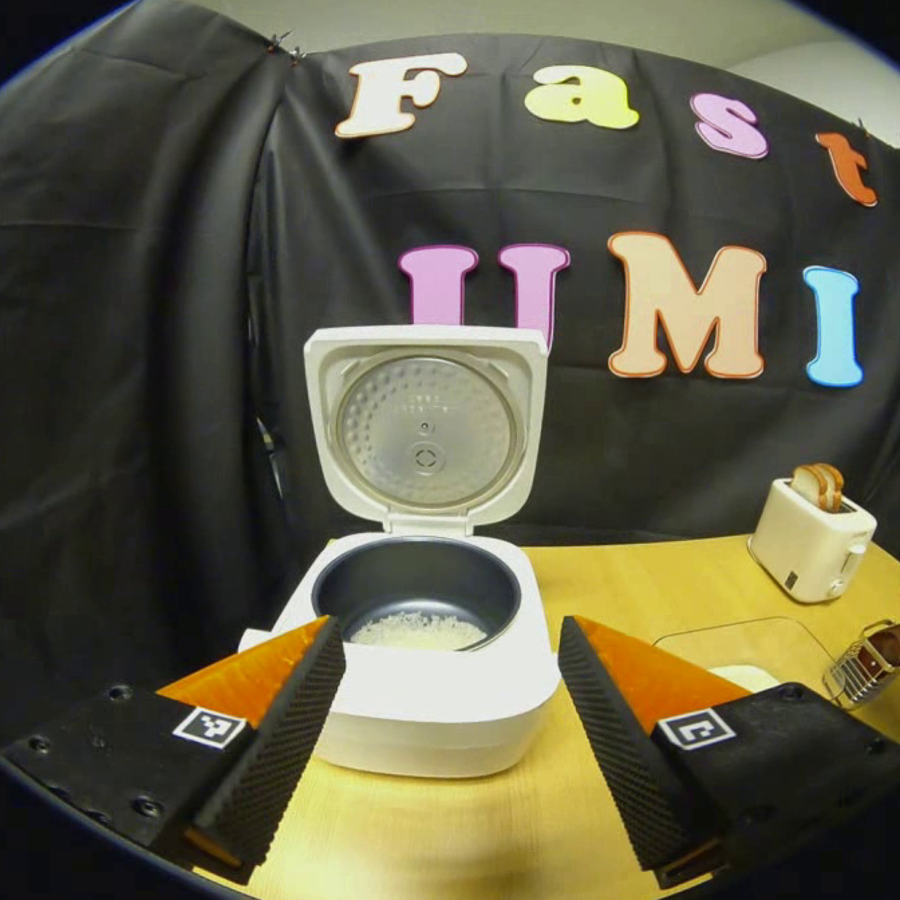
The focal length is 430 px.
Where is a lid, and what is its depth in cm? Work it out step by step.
Position in the image: (423, 390)
Endpoints: (316, 430), (539, 430)
Size in pixels = 539 - 316 = 223 px
Physical size: about 21.9 cm
Depth = focal length * physical size / size in pixels = 430 * 21.9 / 223 = 42.2 cm
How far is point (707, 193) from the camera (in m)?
0.562
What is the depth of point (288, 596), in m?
0.810
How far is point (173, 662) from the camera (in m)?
0.497
